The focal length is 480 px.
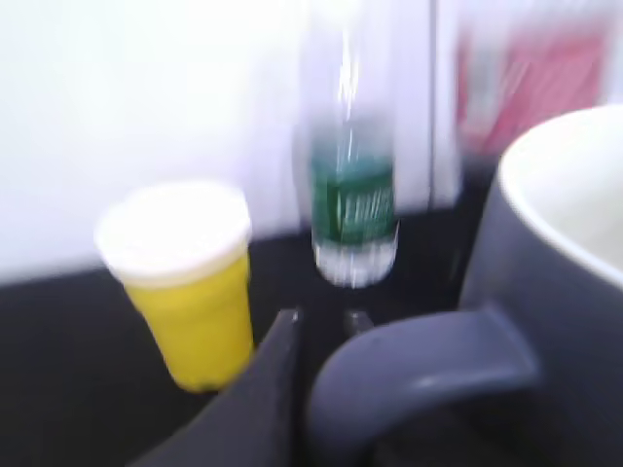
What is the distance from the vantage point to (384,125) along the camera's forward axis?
29.1 cm

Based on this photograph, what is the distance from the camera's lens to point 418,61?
0.34 meters

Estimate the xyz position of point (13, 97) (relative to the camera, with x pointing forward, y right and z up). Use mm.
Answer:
(307, -189, 76)

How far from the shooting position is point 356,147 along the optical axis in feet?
0.92

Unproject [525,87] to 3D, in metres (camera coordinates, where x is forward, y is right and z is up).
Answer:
(0.187, 0.083, 0.051)

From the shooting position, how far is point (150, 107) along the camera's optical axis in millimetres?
323

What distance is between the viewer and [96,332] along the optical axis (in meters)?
0.30

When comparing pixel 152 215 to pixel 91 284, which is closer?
pixel 152 215

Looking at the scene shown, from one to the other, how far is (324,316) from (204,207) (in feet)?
0.32

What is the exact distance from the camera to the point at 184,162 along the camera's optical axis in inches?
13.57

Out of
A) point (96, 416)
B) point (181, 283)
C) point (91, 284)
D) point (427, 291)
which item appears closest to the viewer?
point (181, 283)

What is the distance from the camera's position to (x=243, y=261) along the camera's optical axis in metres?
0.24

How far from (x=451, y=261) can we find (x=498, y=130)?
143mm

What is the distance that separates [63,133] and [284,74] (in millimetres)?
153

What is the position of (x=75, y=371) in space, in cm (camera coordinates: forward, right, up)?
(27.3, -13.4, -8.7)

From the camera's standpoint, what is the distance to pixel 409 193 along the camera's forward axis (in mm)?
388

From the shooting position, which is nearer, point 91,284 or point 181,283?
point 181,283

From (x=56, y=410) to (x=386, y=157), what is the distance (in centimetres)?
22.8

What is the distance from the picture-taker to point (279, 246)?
36.9cm

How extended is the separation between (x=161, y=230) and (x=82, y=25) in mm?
144

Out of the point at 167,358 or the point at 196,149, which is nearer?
the point at 167,358

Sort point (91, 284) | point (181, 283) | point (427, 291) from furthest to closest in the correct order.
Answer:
point (91, 284) > point (427, 291) > point (181, 283)

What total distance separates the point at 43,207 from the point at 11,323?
8.1 centimetres
